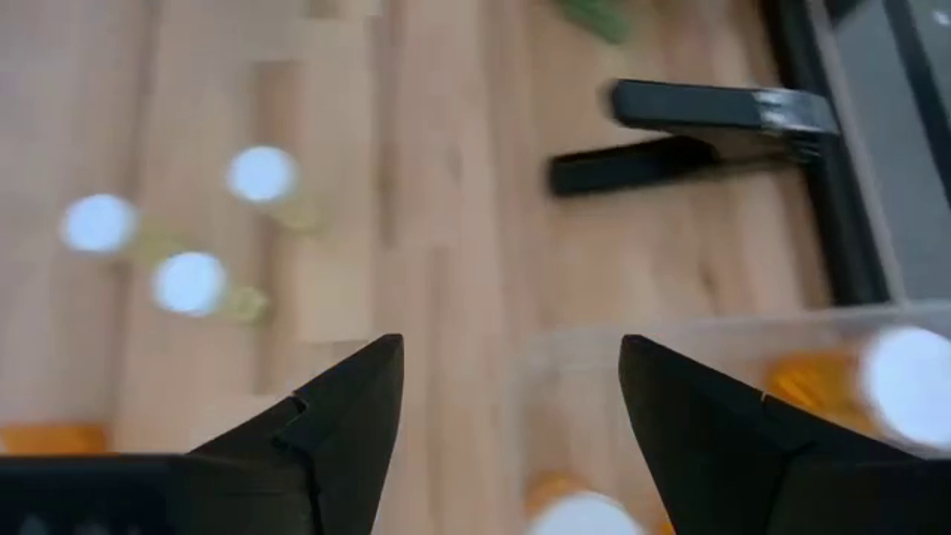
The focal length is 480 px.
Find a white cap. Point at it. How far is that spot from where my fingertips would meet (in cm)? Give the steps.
Where the fingertips would meet: pixel (521, 353), depth ≈ 10.9 cm
White cap: pixel (100, 222), depth ≈ 20.8 cm
Ahead = object depth − fingertip depth = 20.8 − 10.9 = 9.9 cm
Right of the fingertips ≈ -17.5 cm
Down from the fingertips ≈ -4.0 cm
Distance = √(ahead² + right² + down²) = √(9.9² + (-17.5)² + (-4.0)²) = 20.5 cm
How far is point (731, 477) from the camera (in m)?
0.068
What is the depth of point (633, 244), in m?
0.271
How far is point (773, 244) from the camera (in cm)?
27.1
